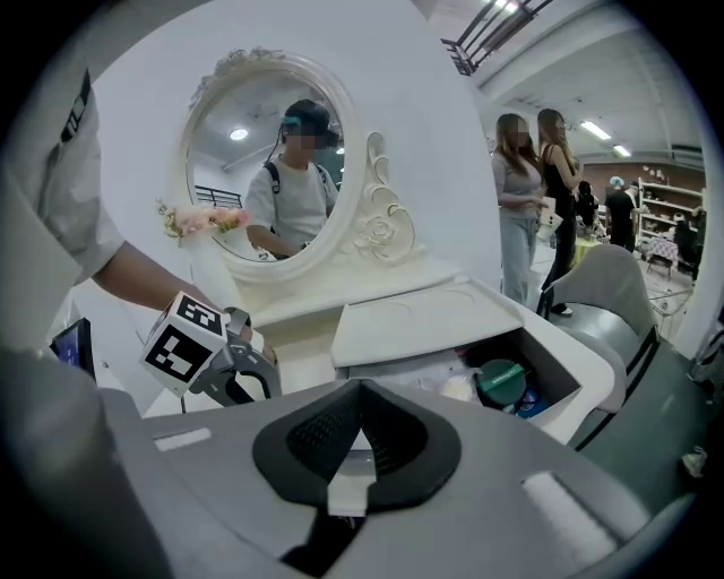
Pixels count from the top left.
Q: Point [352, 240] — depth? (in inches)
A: 16.1
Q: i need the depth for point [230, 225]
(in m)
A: 0.424
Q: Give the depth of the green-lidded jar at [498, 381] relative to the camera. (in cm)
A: 13.8
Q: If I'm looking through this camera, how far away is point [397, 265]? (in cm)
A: 43.2
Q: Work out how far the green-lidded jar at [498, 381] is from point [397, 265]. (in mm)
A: 340
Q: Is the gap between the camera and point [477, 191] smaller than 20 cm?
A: No
